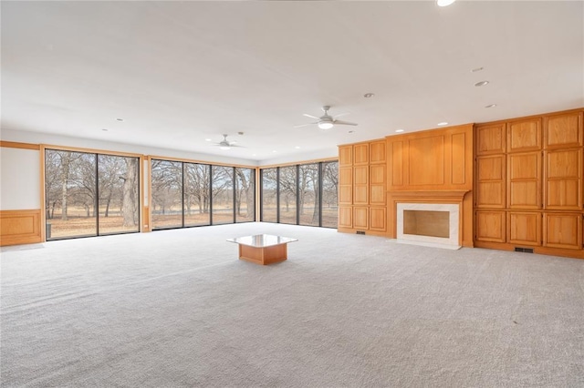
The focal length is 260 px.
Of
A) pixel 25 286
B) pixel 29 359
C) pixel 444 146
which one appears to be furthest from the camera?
pixel 444 146

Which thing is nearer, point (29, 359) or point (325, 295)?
point (29, 359)

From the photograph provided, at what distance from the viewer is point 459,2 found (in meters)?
2.29

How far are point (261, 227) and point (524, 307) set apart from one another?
8.35 metres

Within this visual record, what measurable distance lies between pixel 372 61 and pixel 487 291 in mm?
3309

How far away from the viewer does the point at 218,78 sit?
12.2 feet

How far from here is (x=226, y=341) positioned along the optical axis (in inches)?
88.1

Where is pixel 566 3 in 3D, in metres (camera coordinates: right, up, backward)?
(2.41, 1.68, -2.29)

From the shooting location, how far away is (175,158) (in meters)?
9.75

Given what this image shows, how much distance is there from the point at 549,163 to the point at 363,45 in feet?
17.6

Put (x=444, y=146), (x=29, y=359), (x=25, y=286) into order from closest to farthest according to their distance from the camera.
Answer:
(x=29, y=359) < (x=25, y=286) < (x=444, y=146)

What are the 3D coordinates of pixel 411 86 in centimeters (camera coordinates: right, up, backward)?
(186, 168, -407)

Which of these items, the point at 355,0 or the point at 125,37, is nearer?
the point at 355,0

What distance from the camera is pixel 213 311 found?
9.23 feet

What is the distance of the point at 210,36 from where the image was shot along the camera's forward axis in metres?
2.72

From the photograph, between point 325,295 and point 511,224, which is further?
point 511,224

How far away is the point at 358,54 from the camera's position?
10.1 feet

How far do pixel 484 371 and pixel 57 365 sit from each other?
3.11 m

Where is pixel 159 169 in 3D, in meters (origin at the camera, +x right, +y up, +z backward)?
(-5.21, 0.95, -10.22)

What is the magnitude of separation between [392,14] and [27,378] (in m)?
4.07

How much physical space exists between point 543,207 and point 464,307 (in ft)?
14.4

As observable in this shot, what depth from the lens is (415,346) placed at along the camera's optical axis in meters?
2.16

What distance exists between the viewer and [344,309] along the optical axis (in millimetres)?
2861
